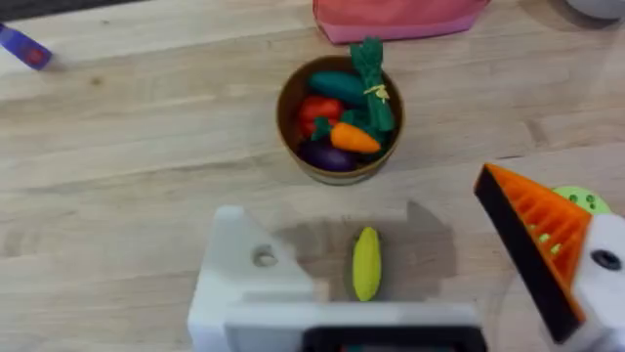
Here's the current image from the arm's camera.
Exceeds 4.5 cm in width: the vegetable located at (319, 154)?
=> nope
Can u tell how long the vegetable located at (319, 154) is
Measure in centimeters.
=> About 7 cm.
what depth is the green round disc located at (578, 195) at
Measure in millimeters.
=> I'd estimate 453 mm.
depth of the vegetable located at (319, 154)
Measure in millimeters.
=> Roughly 426 mm from the viewpoint.
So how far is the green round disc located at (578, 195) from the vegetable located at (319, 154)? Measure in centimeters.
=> About 34 cm, straight-line.
